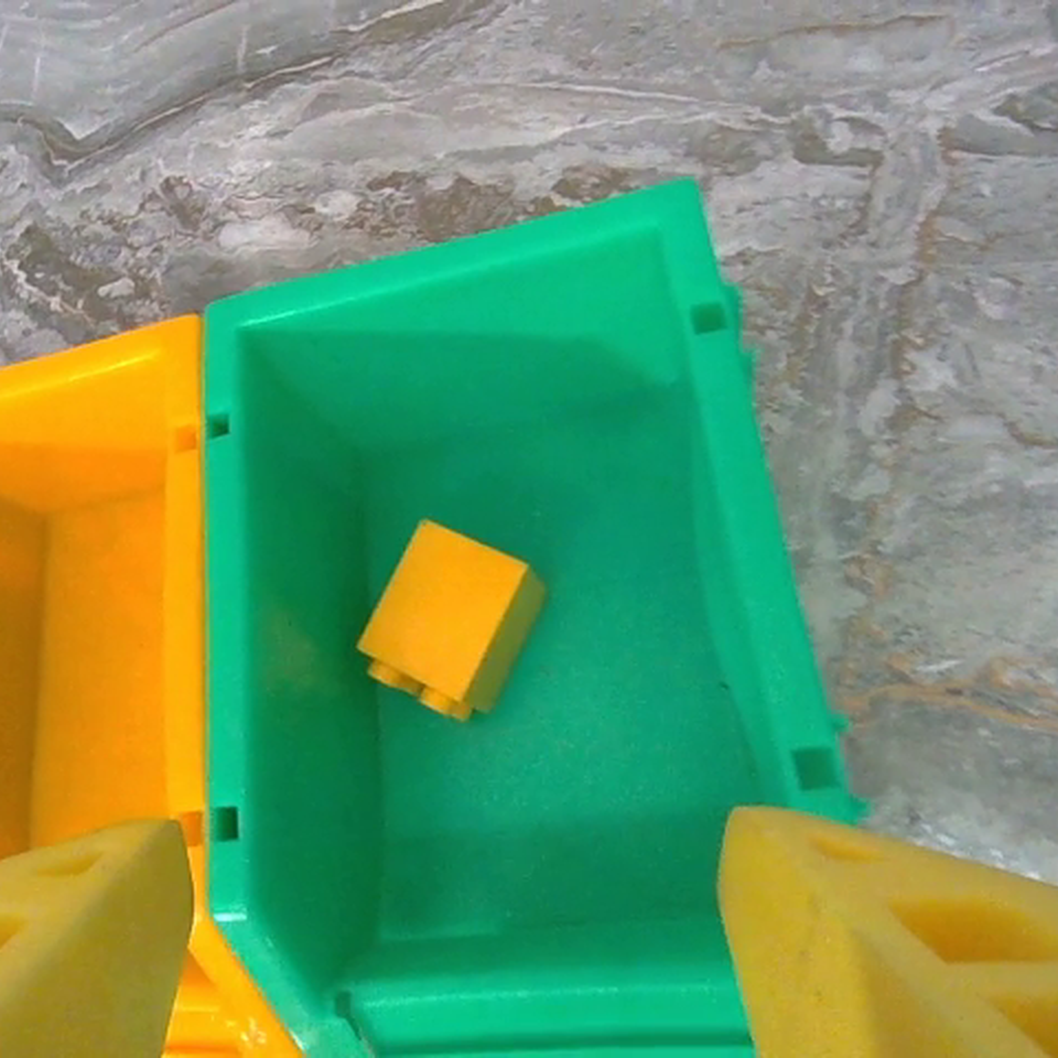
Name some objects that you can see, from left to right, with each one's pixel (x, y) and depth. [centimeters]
1. yellow toy block: [450, 624], 21.8 cm
2. green plastic bin: [567, 393], 24.9 cm

